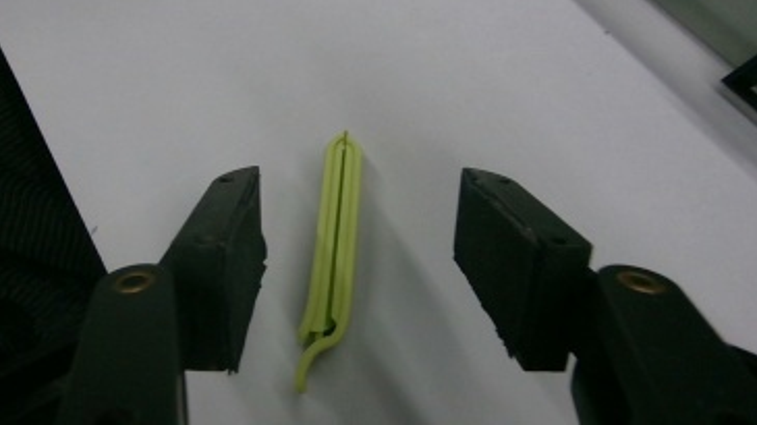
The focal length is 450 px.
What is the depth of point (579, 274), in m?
0.068
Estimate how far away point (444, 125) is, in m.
0.140
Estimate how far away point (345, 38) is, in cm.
15.3
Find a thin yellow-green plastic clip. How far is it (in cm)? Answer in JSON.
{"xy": [328, 307], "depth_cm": 12.0}
